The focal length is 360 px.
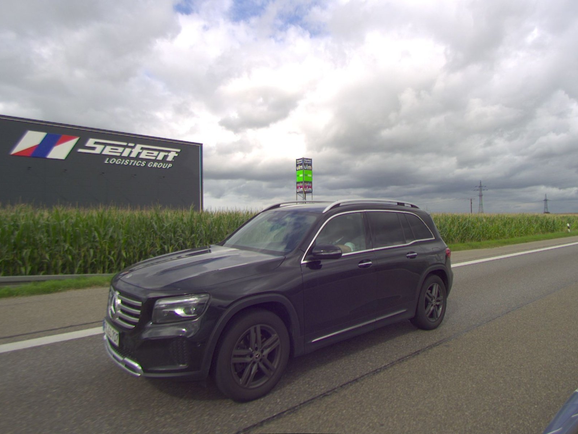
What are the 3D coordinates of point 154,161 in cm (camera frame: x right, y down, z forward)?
(-2114, -844, 5718)

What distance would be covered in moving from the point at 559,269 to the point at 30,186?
55370 mm

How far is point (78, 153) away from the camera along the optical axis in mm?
50438

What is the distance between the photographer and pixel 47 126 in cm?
4812

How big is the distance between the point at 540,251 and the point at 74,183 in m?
53.7

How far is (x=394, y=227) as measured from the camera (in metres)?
4.46

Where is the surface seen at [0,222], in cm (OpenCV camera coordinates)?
(-749, 12, 957)

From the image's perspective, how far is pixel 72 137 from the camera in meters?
50.0

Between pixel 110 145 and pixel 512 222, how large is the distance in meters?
52.1

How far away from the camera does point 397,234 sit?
441 cm

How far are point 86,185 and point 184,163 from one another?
14.8m

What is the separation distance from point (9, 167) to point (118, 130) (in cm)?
1402

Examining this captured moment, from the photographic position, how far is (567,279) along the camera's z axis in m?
8.20

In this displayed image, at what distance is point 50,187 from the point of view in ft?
158

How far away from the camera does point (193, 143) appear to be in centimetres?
6133

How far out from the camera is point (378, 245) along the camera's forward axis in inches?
165

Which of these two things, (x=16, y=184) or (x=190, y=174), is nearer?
(x=16, y=184)

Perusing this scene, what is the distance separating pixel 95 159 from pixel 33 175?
25.1 feet

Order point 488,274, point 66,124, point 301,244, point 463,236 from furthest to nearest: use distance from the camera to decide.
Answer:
1. point 66,124
2. point 463,236
3. point 488,274
4. point 301,244

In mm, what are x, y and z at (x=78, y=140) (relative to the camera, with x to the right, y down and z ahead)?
(-29148, -10137, 50466)

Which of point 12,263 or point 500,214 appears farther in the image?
point 500,214

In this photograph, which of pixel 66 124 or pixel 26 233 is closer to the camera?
pixel 26 233

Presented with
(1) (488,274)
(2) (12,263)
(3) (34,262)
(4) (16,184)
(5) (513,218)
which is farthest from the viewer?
(4) (16,184)
